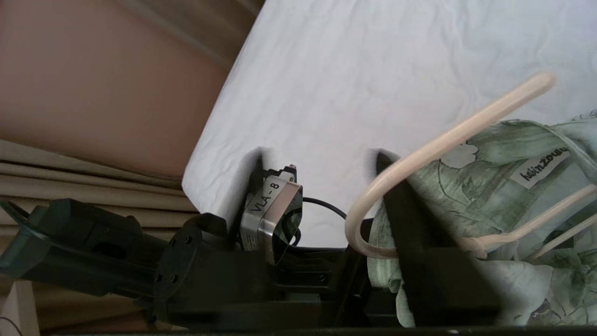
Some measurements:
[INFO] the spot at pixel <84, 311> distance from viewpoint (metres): 1.3
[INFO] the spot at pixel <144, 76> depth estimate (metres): 1.4
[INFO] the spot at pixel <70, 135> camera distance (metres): 1.3
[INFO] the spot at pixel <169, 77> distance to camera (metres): 1.4
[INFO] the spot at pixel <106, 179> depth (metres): 1.4
